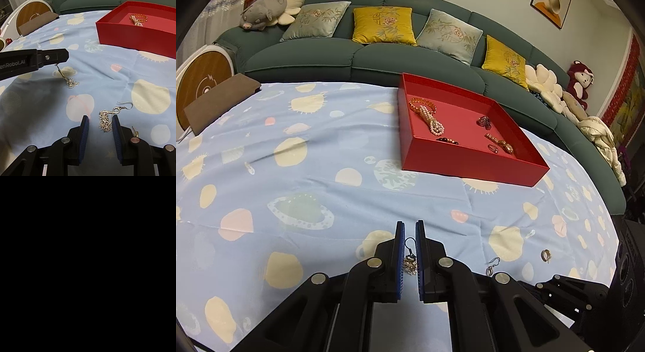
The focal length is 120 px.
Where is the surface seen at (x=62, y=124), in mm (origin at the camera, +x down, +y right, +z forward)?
(46, -33, 139)

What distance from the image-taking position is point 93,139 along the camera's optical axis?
0.12 metres

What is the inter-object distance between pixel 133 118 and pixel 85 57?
140 mm

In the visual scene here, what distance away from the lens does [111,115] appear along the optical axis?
130 millimetres

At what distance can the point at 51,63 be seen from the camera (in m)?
0.13

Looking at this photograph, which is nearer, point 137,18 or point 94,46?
point 94,46

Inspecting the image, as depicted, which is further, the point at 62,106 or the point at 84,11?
the point at 84,11

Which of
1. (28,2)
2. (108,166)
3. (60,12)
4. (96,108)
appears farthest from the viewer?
(60,12)

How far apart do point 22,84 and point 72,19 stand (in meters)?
0.31

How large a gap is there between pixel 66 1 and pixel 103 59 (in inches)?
51.67

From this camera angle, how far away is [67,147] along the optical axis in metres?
0.07

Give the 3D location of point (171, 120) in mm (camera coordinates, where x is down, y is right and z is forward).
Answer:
(38, 94, 103)

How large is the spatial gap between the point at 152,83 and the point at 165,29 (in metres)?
0.20

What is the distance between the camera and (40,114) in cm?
15.6

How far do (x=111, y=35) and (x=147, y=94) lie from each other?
0.419 ft

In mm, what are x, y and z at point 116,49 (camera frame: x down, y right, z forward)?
(-72, 52, 204)

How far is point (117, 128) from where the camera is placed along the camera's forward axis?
9.4 cm

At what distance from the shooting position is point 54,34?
0.33 m

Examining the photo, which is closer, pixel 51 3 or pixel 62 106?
pixel 62 106

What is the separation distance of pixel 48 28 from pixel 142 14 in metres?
0.36

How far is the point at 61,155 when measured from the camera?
6.2cm

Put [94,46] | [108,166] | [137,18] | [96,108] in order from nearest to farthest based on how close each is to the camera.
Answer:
[108,166] < [96,108] < [94,46] < [137,18]

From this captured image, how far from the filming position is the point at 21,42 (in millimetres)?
405
